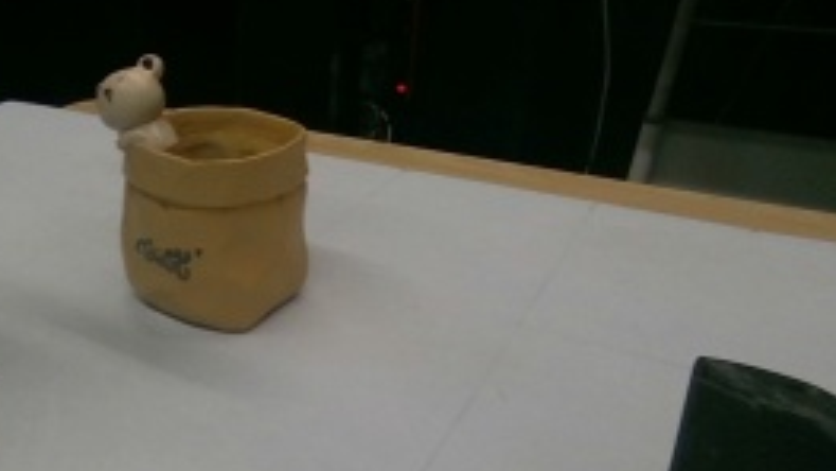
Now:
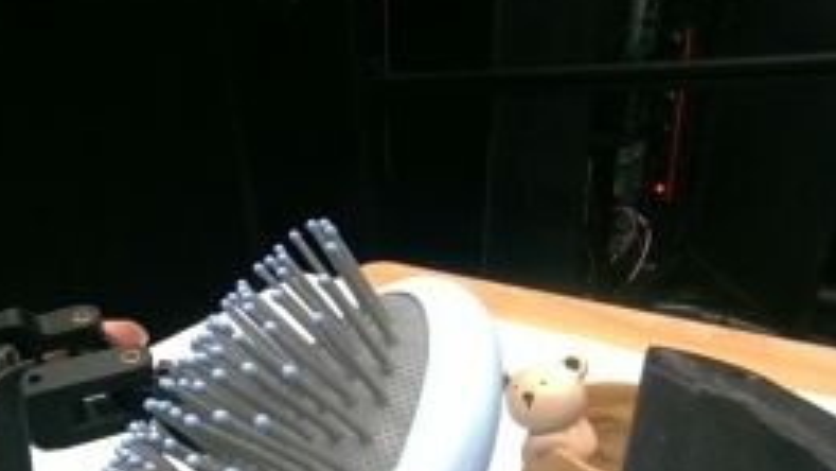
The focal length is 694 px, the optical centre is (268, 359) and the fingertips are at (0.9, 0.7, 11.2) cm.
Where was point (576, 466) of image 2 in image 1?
[152, 154]
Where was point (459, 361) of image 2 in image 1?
out of view
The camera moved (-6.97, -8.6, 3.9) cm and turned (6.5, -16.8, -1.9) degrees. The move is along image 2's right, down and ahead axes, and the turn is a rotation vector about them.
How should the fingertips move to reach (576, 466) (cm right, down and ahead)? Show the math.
Match in image 1: (152, 154)
Lens distortion: small
With the camera's turn undone = (152, 154) rotated by (-6.5, 16.8, 1.9) degrees = (363, 238)
Parallax in y = 238 - 466 = -228 px
Pixels from centre = 238 - 359 = -121 px
Depth = (focal length × move down - pixels from centre × move ahead) / parallax = (694 × (-8.6) - (-121) × 3.9) / (-228) = (-5968.4 - (-471.9)) / (-228) = -5496.5 / (-228) = 24.1 cm
Right of the camera = (x - centre x) × depth / focal length = (576 - 268) × 24.1 / 694 = 10.7 cm
Down from the camera = (y - centre y) × depth / focal length = (466 - 359) × 24.1 / 694 = 3.7 cm
From the fingertips = (right, down, depth) - fingertips = (10.7, 3.7, 24.1) - (0.9, 0.7, 11.2) = (9.8, 3.0, 12.9) cm
Between the fingers? no
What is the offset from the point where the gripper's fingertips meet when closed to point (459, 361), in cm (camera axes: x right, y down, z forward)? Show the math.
Match in image 1: out of view, so can't triangulate
Depth ≈ 8.1 cm
Right of the camera = (x - centre x) × depth / focal length = (459 - 268) × 8.1 / 694 = 2.2 cm
Down from the camera = (y - centre y) × depth / focal length = (361 - 359) × 8.1 / 694 = 0.0 cm
From the fingertips = (right, down, depth) - fingertips = (2.2, 0.0, 8.1) - (0.9, 0.7, 11.2) = (1.3, -0.7, -3.1) cm
Between the fingers? maybe
